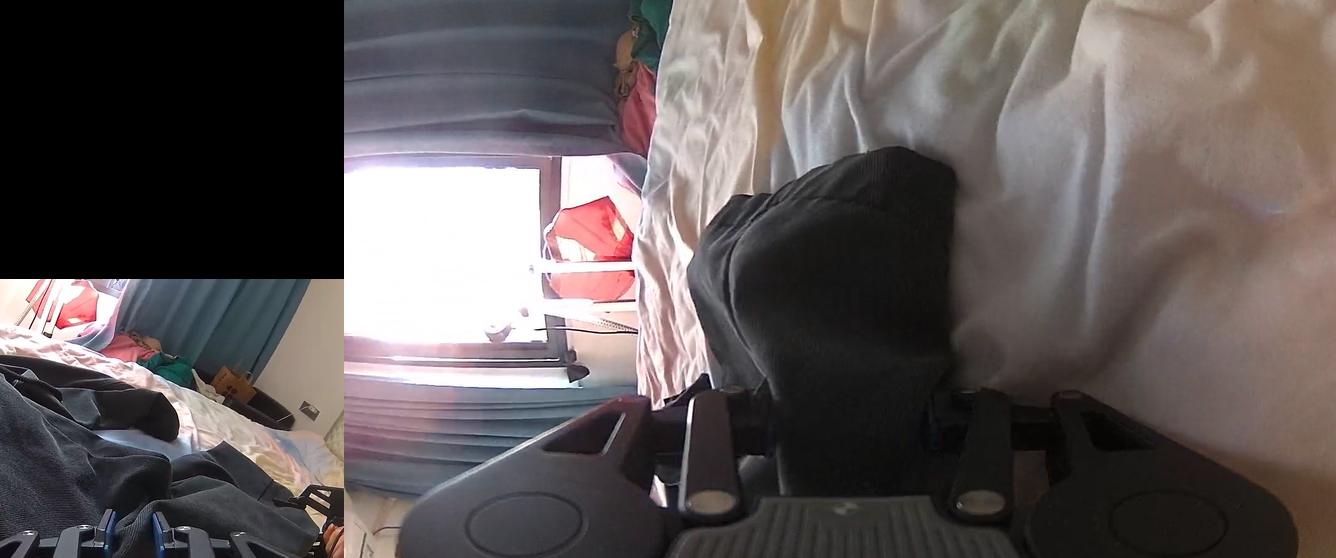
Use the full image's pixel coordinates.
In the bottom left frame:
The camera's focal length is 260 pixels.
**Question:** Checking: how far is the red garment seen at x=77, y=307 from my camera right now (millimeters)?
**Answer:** 1235mm

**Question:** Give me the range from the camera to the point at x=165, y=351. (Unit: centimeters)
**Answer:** 184.0cm

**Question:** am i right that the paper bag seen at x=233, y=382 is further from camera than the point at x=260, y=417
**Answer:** yes

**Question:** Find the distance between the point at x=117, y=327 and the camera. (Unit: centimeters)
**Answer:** 142.5cm

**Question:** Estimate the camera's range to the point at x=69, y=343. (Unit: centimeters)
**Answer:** 60.8cm

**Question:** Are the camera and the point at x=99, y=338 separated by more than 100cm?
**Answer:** yes

